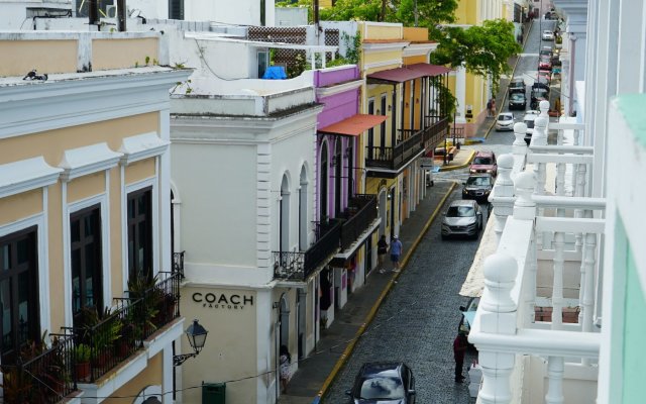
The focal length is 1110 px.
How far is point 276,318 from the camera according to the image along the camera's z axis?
23.9 meters

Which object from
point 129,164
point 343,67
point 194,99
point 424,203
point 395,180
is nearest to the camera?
point 129,164

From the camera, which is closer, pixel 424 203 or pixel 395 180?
pixel 395 180

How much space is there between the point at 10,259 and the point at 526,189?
7.39 metres

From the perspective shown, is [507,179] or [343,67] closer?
[507,179]

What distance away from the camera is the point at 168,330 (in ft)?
53.4

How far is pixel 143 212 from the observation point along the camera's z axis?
53.5 feet

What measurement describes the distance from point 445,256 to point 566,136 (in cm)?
1506

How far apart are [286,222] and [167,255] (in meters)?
7.87

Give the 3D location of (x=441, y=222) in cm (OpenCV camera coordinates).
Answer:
(461, 80, 4309)

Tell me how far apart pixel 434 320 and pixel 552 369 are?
2506 cm

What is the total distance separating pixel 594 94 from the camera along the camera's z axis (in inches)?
547

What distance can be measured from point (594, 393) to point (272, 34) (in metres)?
25.8

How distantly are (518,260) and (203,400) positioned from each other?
17.7m

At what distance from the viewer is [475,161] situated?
51031 millimetres

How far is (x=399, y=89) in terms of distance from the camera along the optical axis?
3975 cm

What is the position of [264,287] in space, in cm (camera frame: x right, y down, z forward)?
(-121, 178, 2306)

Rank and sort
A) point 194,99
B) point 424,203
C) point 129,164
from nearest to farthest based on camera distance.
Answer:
1. point 129,164
2. point 194,99
3. point 424,203

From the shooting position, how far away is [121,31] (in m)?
16.6

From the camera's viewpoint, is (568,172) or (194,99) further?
(194,99)

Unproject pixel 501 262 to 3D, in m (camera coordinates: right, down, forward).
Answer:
(0.74, 0.25, 4.57)

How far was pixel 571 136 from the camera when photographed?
72.4 ft

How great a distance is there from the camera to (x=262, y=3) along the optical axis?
4609 centimetres
